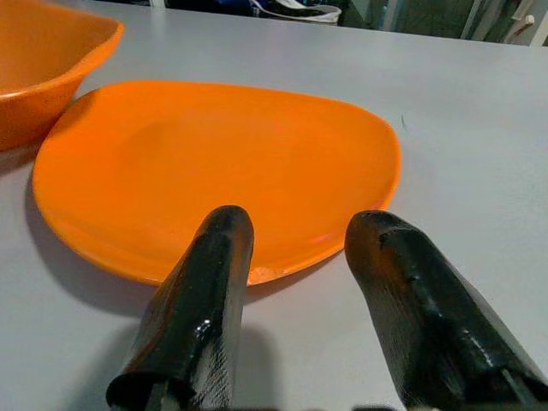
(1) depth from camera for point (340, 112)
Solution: 10.9 inches
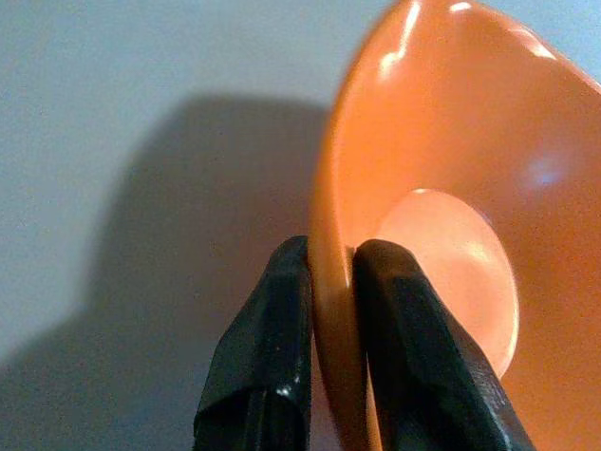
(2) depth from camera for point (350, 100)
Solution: 3.4 inches
